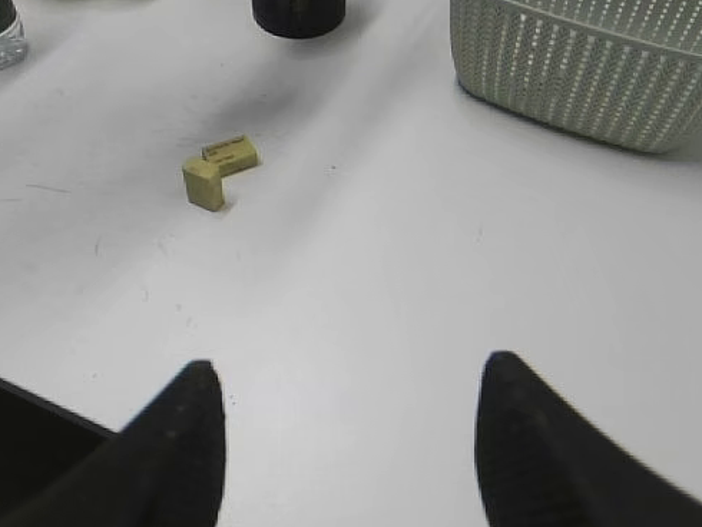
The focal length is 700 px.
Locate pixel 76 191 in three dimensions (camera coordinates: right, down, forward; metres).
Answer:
(-0.178, -0.047, 0.461)

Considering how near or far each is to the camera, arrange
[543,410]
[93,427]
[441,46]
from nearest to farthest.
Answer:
[543,410], [93,427], [441,46]

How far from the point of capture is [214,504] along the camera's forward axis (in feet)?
0.37

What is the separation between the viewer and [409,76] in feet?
1.77

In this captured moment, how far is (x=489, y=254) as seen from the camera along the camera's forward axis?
432 millimetres

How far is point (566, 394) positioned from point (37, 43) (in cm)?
46.7

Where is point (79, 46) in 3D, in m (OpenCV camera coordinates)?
(-0.210, -0.168, 0.553)

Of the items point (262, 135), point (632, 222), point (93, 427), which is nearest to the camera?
point (93, 427)

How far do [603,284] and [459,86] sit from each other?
7.75 inches

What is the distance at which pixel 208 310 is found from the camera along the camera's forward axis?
406mm

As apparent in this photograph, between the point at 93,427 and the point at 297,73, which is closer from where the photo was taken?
the point at 93,427

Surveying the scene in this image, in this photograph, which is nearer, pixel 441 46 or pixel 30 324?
pixel 30 324

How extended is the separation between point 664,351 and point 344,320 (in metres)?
0.18

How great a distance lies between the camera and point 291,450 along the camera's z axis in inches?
13.94

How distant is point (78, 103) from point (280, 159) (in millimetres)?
157

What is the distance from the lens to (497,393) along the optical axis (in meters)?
0.11

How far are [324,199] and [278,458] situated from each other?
17.6 centimetres

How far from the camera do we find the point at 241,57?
549 millimetres

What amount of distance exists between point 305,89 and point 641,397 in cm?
31.6

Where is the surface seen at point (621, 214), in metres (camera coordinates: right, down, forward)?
(0.174, -0.032, 0.453)

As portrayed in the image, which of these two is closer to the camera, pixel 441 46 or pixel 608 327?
pixel 608 327

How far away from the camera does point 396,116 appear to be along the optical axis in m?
0.51

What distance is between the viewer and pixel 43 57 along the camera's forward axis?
544 millimetres
